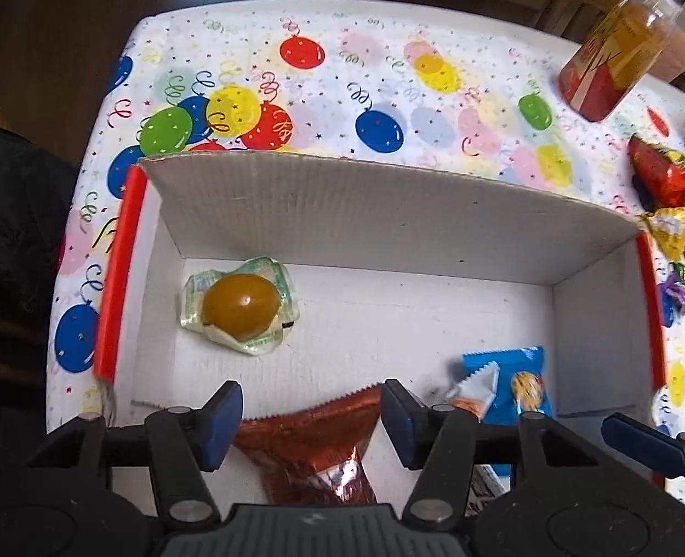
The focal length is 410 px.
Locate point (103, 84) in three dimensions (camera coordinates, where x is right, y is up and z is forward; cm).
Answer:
(-84.0, 71.2, 117.2)

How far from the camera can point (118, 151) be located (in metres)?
0.275

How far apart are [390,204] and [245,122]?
16.5 cm

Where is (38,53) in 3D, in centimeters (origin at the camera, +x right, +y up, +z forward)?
(-127.2, 98.8, 119.1)

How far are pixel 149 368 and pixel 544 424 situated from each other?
0.173 metres

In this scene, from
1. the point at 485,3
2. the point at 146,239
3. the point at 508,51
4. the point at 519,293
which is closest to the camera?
the point at 146,239

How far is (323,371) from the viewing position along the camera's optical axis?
0.815ft

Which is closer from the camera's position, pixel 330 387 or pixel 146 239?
pixel 146 239

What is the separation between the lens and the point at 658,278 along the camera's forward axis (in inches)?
12.89

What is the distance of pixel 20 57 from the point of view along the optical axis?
1.172 metres

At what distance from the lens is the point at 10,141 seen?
0.301 metres

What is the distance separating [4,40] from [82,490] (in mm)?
2260

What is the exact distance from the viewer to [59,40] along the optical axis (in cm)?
122.6

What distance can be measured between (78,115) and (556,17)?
1436 millimetres

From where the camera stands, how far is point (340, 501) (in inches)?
7.04

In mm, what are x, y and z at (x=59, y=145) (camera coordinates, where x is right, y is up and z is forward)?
(-926, 454, 1071)

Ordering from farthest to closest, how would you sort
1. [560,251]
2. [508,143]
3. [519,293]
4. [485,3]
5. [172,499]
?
1. [485,3]
2. [508,143]
3. [519,293]
4. [560,251]
5. [172,499]

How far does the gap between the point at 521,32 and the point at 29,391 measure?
73.7 cm

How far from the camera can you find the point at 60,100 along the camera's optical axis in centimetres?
112.7

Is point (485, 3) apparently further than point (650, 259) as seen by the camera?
Yes

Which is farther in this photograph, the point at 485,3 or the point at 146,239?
the point at 485,3

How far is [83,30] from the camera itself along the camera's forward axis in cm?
125.9

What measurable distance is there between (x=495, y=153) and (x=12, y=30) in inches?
87.74
